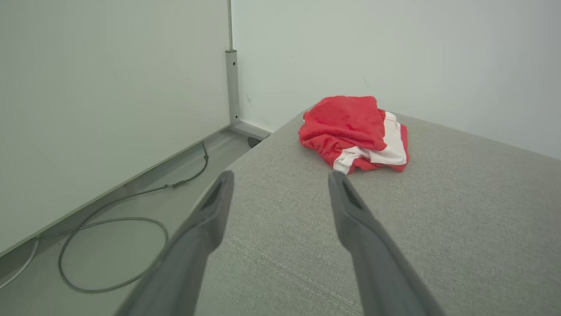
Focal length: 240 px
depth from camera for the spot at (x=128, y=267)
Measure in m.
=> About 0.570 m.
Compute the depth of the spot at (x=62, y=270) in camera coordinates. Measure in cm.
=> About 55.1 cm.
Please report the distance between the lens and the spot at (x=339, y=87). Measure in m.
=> About 0.754 m.
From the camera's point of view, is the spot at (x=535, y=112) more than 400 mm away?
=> Yes.
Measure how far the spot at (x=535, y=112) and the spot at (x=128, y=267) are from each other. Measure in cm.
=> About 104.2 cm.
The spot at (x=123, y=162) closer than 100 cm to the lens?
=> Yes.
